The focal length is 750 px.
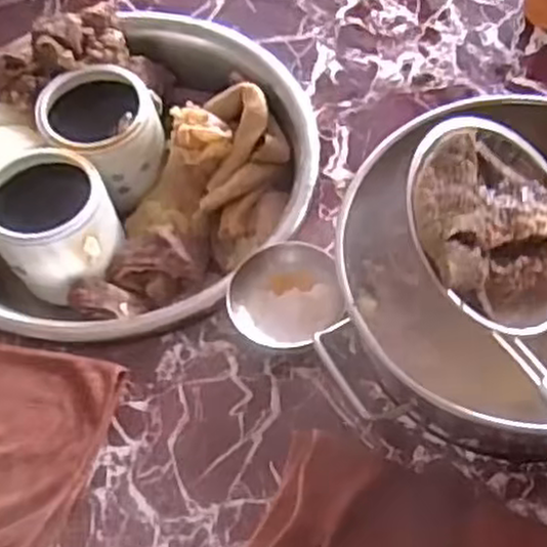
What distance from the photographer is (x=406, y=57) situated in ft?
3.127

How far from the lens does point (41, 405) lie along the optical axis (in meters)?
0.759

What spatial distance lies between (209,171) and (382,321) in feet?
1.035

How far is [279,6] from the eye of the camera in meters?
1.022

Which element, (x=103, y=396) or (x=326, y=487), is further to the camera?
(x=103, y=396)

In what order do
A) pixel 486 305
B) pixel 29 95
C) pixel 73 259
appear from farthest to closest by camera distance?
pixel 29 95
pixel 73 259
pixel 486 305

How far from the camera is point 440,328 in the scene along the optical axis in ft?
2.438

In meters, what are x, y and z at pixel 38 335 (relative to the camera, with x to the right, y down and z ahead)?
(-0.234, 0.067, 0.827)

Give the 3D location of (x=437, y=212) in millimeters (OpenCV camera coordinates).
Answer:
(130, -48, 586)

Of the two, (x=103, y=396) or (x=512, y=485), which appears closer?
(x=512, y=485)

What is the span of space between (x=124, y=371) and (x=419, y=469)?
0.993 ft

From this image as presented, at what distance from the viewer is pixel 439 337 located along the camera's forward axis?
2.441ft

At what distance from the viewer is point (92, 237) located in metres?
0.880

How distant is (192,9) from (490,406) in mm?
643

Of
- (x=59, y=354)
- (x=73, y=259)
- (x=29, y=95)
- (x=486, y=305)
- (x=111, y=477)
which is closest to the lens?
(x=486, y=305)

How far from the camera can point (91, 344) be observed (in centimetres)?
80.9

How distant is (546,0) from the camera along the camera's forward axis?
3.011 feet

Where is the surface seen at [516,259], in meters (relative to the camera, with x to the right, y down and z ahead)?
(0.215, -0.013, 0.644)

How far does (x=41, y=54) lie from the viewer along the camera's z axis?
97.7 centimetres

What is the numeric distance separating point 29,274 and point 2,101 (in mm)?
214

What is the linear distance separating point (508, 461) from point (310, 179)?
38.1cm

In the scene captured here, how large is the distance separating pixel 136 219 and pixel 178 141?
4.43 inches

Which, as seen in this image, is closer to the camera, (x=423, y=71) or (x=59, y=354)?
(x=59, y=354)
